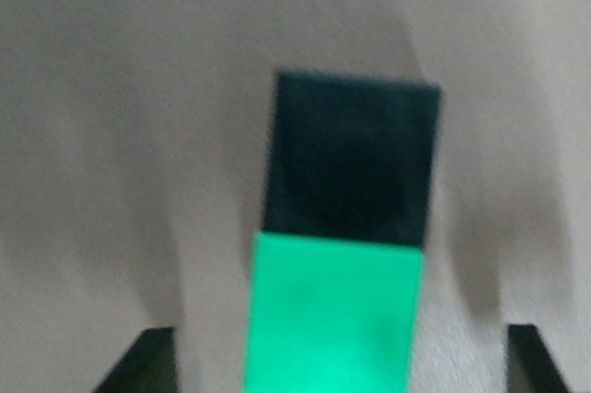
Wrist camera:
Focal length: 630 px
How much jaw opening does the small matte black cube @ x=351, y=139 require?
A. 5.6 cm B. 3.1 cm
B
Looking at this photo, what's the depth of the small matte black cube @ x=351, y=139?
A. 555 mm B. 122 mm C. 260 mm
B
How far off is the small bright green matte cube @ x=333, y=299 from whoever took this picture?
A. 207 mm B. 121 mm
B
